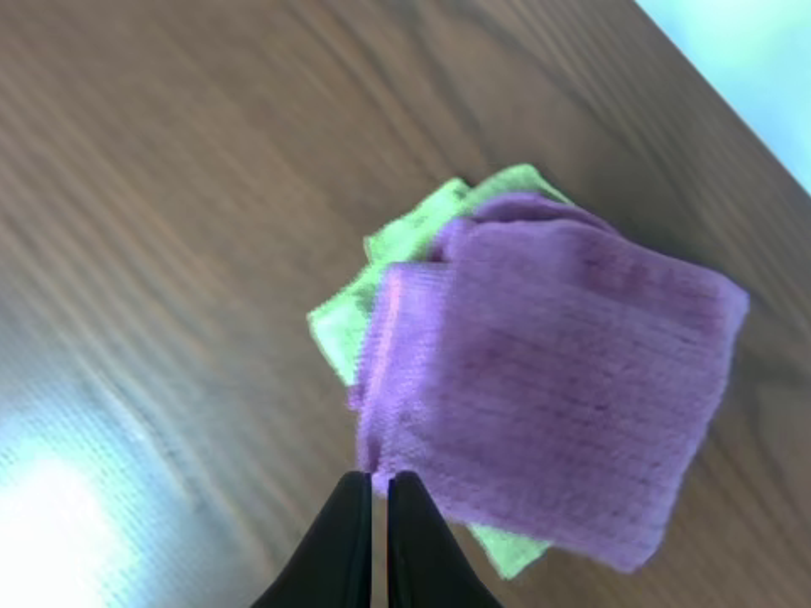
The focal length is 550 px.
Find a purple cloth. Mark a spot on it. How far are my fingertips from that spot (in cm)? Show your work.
Where the fingertips would meet: pixel (370, 499), depth ≈ 9.5 cm
Purple cloth: pixel (546, 355), depth ≈ 20.3 cm
Forward = object depth - fingertip depth = 20.3 - 9.5 = 10.8 cm
Right of the fingertips ≈ 6.4 cm
Down from the fingertips ≈ -1.5 cm
Straight-line distance = √(forward² + right² + down²) = √(10.8² + 6.4² + (-1.5)²) = 12.6 cm
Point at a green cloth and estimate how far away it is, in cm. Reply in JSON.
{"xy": [340, 320], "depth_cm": 24.4}
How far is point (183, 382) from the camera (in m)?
0.26
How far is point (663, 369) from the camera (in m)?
0.21
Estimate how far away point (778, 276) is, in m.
0.30
